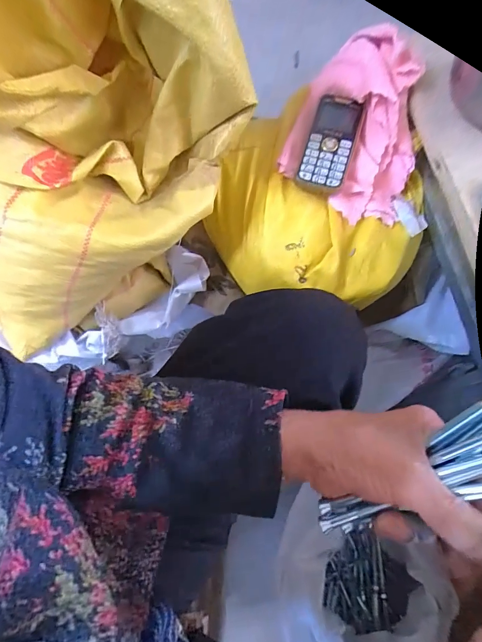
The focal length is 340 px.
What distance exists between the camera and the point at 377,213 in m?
0.423

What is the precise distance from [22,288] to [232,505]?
310 millimetres

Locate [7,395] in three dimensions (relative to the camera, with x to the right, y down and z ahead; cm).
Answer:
(-15.5, 4.9, 22.7)

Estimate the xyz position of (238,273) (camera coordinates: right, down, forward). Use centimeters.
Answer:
(-0.3, -6.4, 45.7)

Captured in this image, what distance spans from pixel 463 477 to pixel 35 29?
457mm

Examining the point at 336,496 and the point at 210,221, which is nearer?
the point at 336,496

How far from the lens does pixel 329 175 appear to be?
0.409 metres

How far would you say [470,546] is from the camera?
0.618ft

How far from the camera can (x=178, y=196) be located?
1.215 ft

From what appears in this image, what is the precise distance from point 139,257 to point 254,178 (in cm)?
19.2

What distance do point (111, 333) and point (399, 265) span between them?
39.0 cm

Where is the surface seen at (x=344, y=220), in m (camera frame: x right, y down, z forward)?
(0.128, -0.125, 0.424)

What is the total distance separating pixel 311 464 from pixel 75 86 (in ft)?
1.243

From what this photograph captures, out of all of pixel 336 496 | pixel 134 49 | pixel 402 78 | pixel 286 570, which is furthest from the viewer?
pixel 286 570

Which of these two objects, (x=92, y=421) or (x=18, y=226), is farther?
(x=18, y=226)

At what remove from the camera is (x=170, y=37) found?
0.320 metres

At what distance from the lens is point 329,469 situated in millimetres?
223

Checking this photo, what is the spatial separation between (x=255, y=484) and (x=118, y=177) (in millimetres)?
326

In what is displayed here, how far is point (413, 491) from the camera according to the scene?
195 mm

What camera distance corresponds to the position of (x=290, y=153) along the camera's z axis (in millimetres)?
434

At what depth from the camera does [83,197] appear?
36.3 cm

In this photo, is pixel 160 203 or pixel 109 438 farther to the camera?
pixel 160 203

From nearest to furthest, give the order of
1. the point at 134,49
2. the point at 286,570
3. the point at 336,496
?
the point at 336,496 < the point at 134,49 < the point at 286,570
